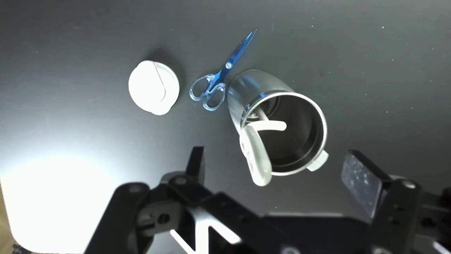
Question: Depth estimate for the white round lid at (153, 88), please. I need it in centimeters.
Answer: 45.1 centimeters

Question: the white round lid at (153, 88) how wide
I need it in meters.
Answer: 0.089 meters

